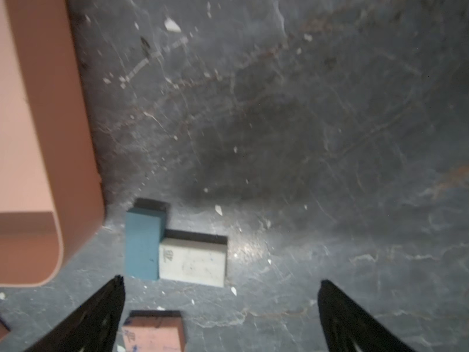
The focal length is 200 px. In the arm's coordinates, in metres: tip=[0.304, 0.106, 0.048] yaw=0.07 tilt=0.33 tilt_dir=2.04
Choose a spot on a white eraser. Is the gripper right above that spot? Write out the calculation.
White eraser: pixel (191, 260)
Going straight down, the gripper lands at: (233, 245)
Error right in the picture ≈ -0.027 m
Error up in the picture ≈ -0.007 m
Picture right, in the arm's axes = (cos(yaw), sin(yaw)) = (cos(0.07), sin(0.07)) = (0.998, 0.070)
Picture up, in the arm's axes = (-sin(yaw), cos(yaw)) = (-0.070, 0.998)
Move = error right × picture right + error up × picture up = -0.027 × (0.998, 0.070) + (-0.007) × (-0.070, 0.998) = (-0.026, -0.009) m
New position = tip + move = (0.304, 0.106) + (-0.026, -0.009) = (0.278, 0.097) m
Distance to move = √((-0.026)² + (-0.009)²) = 0.028 m
Lined up (within 0.02 m)? 0.028 ≥ 0.02, so no
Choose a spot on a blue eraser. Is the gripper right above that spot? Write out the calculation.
Blue eraser: pixel (144, 220)
Going straight down, the gripper lands at: (233, 245)
Error right in the picture ≈ -0.057 m
Error up in the picture ≈ 0.017 m
Picture right, in the arm's axes = (cos(yaw), sin(yaw)) = (cos(0.07), sin(0.07)) = (0.998, 0.070)
Picture up, in the arm's axes = (-sin(yaw), cos(yaw)) = (-0.070, 0.998)
Move = error right × picture right + error up × picture up = -0.057 × (0.998, 0.070) + 0.017 × (-0.070, 0.998) = (-0.058, 0.013) m
New position = tip + move = (0.304, 0.106) + (-0.058, 0.013) = (0.246, 0.119) m
Distance to move = √((-0.058)² + 0.013²) = 0.059 m
Lined up (within 0.02 m)? 0.059 ≥ 0.02, so no
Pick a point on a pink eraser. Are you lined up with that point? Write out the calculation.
Pink eraser: pixel (154, 334)
Going straight down, the gripper lands at: (233, 245)
Error right in the picture ≈ -0.056 m
Error up in the picture ≈ -0.066 m
Picture right, in the arm's axes = (cos(yaw), sin(yaw)) = (cos(0.07), sin(0.07)) = (0.998, 0.070)
Picture up, in the arm's axes = (-sin(yaw), cos(yaw)) = (-0.070, 0.998)
Move = error right × picture right + error up × picture up = -0.056 × (0.998, 0.070) + (-0.066) × (-0.070, 0.998) = (-0.051, -0.070) m
New position = tip + move = (0.304, 0.106) + (-0.051, -0.070) = (0.253, 0.036) m
Distance to move = √((-0.051)² + (-0.070)²) = 0.087 m
Lined up (within 0.02 m)? 0.087 ≥ 0.02, so no
